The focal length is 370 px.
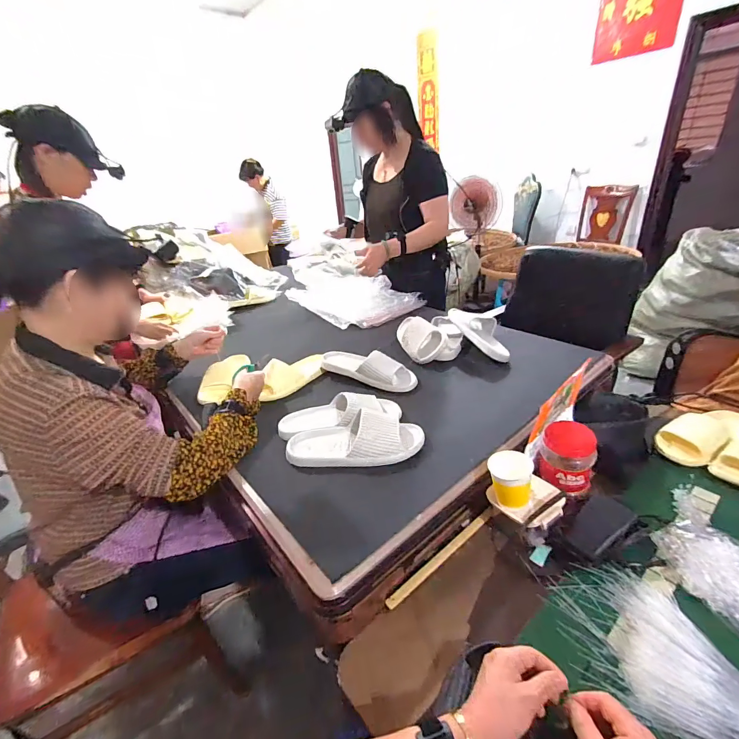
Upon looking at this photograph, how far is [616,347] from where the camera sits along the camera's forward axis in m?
1.425

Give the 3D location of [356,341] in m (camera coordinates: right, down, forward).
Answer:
(-0.041, -0.088, 1.174)

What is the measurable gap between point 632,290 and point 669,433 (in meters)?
0.801

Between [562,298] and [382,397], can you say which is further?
[562,298]

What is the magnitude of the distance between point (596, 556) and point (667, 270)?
6.956 feet

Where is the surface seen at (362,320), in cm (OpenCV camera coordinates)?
(-2.5, -17.6, 135.9)

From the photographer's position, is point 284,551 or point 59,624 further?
point 59,624

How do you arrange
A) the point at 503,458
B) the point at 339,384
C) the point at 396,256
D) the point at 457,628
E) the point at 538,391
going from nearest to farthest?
the point at 457,628 → the point at 503,458 → the point at 538,391 → the point at 339,384 → the point at 396,256

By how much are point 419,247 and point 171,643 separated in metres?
1.497

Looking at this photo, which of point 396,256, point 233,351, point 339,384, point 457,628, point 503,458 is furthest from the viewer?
point 396,256

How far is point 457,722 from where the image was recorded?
0.382m

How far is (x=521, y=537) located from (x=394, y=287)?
1080 millimetres

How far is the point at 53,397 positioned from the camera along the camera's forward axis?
596 millimetres

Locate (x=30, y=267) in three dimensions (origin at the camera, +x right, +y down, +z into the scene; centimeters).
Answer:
(-56.4, -16.9, 62.2)

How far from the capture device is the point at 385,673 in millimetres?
507

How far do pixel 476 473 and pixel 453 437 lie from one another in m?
0.125

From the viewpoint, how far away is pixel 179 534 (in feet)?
2.838

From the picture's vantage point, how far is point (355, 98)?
1.285m

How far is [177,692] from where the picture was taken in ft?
3.377

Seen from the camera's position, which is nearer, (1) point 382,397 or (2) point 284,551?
(2) point 284,551

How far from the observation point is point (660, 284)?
216.2cm

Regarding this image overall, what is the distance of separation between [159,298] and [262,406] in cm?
91.2

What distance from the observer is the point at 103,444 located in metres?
0.619
